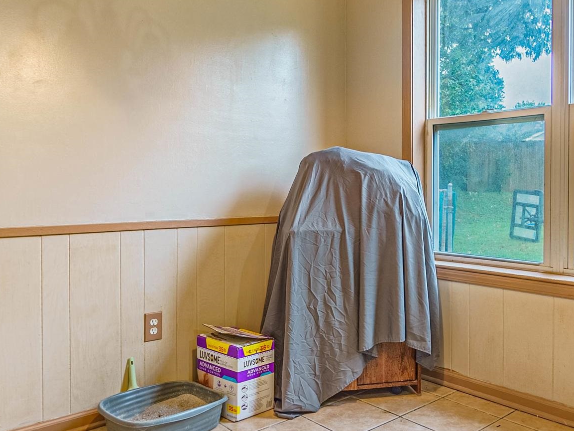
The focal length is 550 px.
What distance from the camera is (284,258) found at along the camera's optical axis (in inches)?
105

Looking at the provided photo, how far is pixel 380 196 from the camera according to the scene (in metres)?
2.67

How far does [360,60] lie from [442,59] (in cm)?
52

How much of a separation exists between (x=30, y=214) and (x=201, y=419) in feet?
3.68

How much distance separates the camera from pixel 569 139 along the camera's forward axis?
8.03 feet

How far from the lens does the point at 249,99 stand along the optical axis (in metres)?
3.01

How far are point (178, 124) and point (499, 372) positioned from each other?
2006mm

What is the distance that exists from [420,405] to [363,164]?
1215 mm

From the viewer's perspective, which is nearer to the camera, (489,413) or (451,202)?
(489,413)

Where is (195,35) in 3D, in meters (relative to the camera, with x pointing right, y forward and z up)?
(-0.45, 2.81, 0.92)

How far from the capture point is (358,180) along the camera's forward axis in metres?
2.67

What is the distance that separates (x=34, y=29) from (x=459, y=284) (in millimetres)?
2320

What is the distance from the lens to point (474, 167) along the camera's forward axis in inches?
114

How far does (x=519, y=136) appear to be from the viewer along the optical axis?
2.67m

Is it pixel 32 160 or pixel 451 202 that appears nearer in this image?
pixel 32 160

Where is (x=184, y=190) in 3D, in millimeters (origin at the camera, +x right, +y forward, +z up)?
(-496, 2816, 134)

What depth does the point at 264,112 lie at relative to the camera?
10.1ft

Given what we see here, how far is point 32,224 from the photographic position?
2403mm

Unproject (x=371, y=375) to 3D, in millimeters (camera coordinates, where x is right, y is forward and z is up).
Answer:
(436, 2773, -796)

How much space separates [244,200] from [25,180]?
1.07 meters
